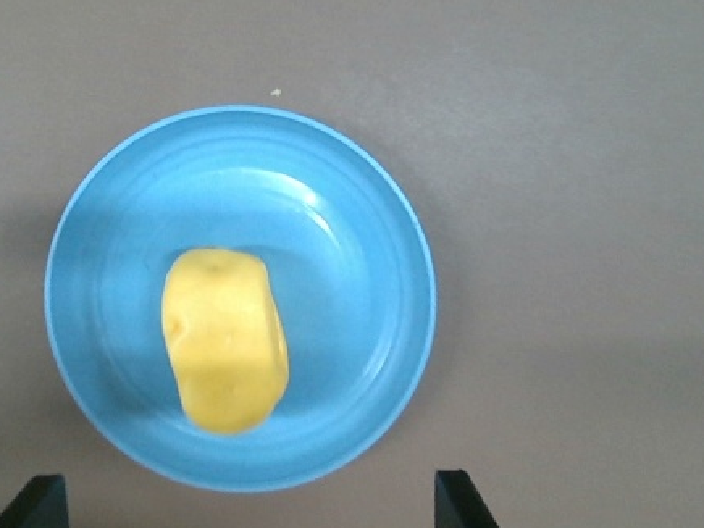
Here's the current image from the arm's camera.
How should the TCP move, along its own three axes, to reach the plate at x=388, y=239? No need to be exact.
Shift 6 cm right, 5 cm up and 16 cm forward.
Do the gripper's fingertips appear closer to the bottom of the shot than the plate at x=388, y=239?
Yes.
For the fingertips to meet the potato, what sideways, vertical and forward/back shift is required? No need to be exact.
The fingertips need to go 2 cm left, 1 cm up and 13 cm forward.
